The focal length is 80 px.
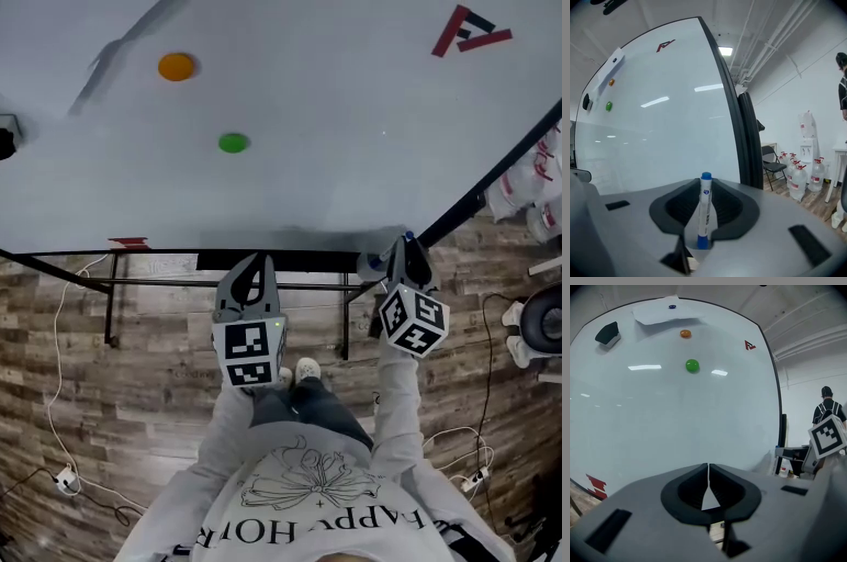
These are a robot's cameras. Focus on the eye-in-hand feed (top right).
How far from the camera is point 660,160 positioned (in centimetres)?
13.3

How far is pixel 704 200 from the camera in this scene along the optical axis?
0.098m

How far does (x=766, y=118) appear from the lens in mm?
2351

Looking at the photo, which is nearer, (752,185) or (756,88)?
(752,185)

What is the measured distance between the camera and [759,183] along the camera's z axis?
0.116m

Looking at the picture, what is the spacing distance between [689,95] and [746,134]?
0.396 ft

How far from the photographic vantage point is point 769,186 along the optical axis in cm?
136.7

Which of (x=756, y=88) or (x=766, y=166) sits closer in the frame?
(x=766, y=166)

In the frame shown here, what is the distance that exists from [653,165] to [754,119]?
196 mm

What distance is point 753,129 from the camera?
0.120 m

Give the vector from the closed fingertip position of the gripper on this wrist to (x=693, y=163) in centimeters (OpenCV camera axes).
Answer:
(-1.5, -1.1, 2.6)

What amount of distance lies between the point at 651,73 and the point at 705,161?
240 millimetres

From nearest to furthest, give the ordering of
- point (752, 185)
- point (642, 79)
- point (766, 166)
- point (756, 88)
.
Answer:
point (752, 185), point (642, 79), point (766, 166), point (756, 88)

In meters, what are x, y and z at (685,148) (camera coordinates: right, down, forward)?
(-0.038, 0.017, 0.134)

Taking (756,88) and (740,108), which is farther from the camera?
(756,88)

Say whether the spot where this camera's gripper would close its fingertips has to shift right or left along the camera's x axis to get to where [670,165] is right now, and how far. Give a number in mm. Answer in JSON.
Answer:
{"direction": "left", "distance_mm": 57}

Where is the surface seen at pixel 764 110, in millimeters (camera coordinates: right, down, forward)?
(1881, -932, 2371)

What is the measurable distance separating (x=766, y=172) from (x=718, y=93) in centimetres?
192.7

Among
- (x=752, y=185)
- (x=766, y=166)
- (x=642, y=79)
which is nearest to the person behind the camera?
(x=752, y=185)

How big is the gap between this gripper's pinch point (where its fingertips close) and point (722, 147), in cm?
5.6

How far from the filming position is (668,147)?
0.134m

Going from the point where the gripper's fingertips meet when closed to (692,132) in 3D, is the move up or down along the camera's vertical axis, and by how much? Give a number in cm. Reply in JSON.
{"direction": "up", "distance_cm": 6.2}

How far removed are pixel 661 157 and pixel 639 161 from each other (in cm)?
5.8

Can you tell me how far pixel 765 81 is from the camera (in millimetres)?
2014

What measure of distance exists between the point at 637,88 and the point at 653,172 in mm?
199

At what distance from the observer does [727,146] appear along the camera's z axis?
0.133 meters

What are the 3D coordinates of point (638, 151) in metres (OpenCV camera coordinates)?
(-0.143, 0.026, 0.135)
